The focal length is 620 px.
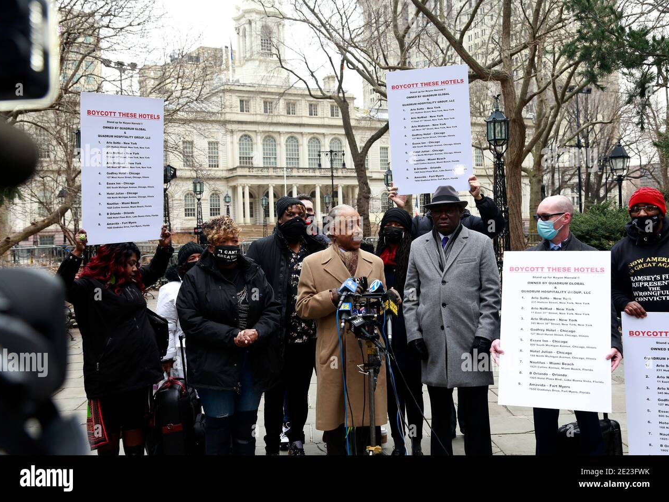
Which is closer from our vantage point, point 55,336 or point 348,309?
point 55,336

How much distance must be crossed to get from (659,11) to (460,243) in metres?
10.0

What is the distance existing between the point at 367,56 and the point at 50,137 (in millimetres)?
9883

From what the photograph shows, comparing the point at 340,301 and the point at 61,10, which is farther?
the point at 61,10

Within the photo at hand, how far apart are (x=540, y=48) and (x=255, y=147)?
6086cm

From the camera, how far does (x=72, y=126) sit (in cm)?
1674

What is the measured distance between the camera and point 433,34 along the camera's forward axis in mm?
22546

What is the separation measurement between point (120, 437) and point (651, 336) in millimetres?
3833

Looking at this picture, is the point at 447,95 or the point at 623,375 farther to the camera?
the point at 623,375

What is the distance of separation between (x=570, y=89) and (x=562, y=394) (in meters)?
21.5

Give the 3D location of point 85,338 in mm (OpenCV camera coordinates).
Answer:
(-1803, 636, 4501)

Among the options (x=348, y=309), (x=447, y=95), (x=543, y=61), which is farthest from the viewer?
(x=543, y=61)

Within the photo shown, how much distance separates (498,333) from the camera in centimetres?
460

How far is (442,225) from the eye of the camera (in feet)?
16.0

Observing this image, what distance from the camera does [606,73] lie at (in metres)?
9.91

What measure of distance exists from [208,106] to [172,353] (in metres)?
18.4

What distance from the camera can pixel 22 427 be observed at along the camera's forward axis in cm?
69

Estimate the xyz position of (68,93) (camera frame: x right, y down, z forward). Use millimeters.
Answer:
(-6432, -3807, 15073)

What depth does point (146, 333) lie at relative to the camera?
15.3ft

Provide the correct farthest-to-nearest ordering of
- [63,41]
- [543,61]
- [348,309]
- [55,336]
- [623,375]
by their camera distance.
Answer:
[543,61] → [63,41] → [623,375] → [348,309] → [55,336]

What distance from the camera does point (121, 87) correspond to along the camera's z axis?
1660 centimetres

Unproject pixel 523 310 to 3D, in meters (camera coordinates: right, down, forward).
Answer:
(1.29, 0.41, 4.23)

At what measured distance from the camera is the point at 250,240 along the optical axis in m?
52.3
